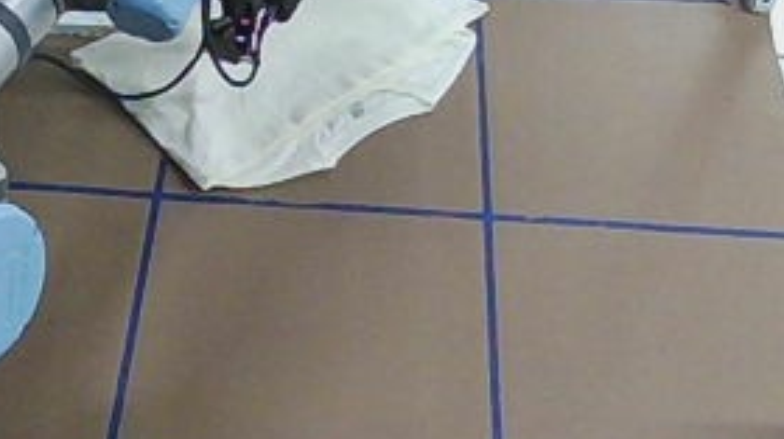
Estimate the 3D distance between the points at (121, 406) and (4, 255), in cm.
43.5
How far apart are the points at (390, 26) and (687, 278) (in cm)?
51.1
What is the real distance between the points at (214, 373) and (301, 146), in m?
0.326
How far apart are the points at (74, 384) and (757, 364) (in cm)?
73.7
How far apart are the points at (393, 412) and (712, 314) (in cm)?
38.4
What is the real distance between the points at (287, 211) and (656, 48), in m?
0.570
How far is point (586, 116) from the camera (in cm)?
132.7
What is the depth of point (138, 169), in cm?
127.2
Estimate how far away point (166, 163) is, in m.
1.277
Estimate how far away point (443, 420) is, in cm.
108.5
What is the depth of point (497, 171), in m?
1.272
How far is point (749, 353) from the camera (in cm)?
112.7
